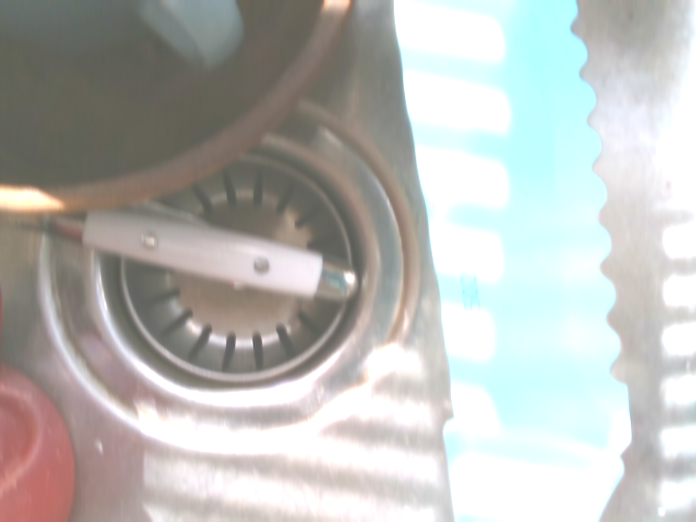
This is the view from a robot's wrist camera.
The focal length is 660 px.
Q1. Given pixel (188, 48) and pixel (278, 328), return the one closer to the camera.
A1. pixel (188, 48)

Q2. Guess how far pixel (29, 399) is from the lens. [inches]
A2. 8

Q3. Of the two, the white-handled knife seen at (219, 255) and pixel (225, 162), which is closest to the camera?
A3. pixel (225, 162)

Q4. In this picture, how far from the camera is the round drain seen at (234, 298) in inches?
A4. 9

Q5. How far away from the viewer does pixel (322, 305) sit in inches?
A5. 9

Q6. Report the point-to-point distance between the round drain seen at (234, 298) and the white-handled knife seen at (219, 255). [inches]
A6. 1

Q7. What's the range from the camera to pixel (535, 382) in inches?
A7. 8

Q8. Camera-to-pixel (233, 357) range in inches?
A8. 9

